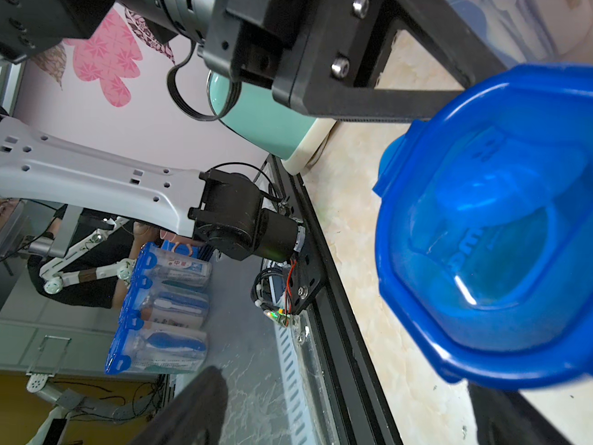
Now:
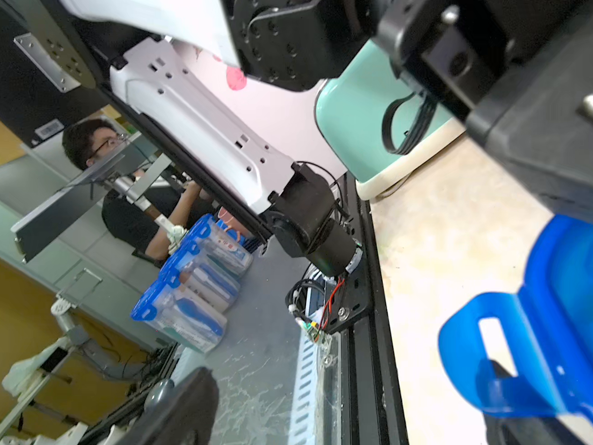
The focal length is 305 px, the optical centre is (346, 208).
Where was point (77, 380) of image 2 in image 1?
[88, 439]
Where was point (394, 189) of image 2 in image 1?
[317, 156]
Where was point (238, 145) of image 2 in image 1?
[134, 182]
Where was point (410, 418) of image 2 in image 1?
[375, 361]
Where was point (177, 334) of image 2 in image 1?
[160, 368]
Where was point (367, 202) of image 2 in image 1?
[298, 175]
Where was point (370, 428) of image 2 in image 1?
[348, 382]
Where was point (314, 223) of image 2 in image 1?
[247, 218]
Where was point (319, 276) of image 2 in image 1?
[274, 263]
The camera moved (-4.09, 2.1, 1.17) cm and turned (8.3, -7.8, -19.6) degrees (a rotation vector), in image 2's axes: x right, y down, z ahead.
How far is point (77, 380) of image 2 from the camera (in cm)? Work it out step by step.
Match in image 1: (88, 439)
Lens distortion: small, but non-square pixels can throw off triangulation
Estimated depth ≈ 223.3 cm
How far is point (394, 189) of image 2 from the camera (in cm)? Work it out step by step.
Match in image 1: (317, 156)
Lens distortion: small
Corrected for the turn = (317, 156) rotated by (-8.3, 7.8, 19.6) degrees = (369, 200)
Parallax in x = 369 - 394 = -25 px
Pixels from centre = 369 - 346 = 23 px
Depth = (focal length · move right - pixels from centre · move ahead) / parallax = (305 · (-4.09) - 23 · 1.17) / (-25) = (-1247.45 - 26.91) / (-25) = -1274.36 / (-25) = 51.0 cm
